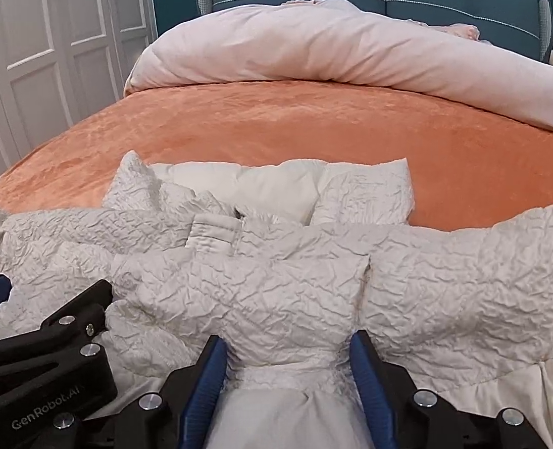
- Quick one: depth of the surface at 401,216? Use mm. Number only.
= 165
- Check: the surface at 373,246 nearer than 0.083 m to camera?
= No
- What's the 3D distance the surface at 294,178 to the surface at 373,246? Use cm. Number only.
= 9.4
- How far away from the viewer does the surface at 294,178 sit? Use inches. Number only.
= 8.3
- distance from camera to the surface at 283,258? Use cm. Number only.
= 13.6
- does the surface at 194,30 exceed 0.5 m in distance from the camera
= Yes
